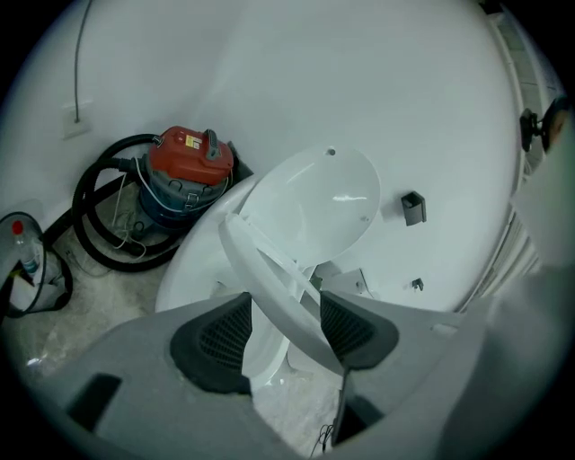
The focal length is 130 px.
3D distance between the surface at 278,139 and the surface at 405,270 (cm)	153.2
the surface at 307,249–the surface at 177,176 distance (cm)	49.4
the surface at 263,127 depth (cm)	55.6
